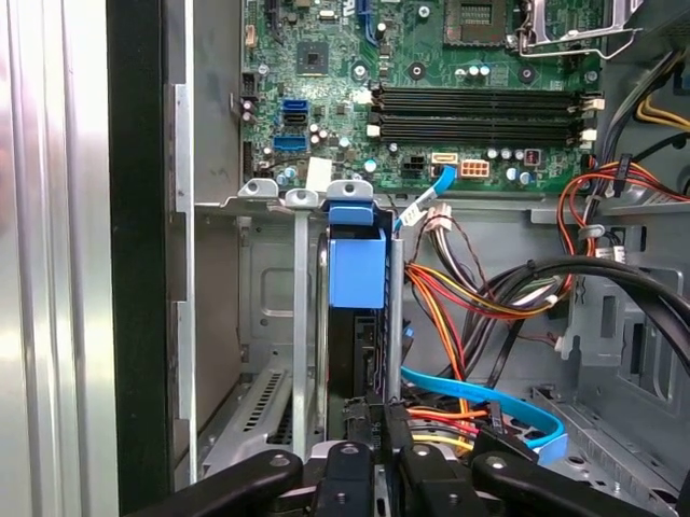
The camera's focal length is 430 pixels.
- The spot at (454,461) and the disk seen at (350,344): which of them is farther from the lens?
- the disk seen at (350,344)
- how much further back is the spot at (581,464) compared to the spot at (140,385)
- 2.8 inches
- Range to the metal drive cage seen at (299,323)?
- 6.6 inches
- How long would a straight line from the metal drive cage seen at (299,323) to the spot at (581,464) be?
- 6.8 inches
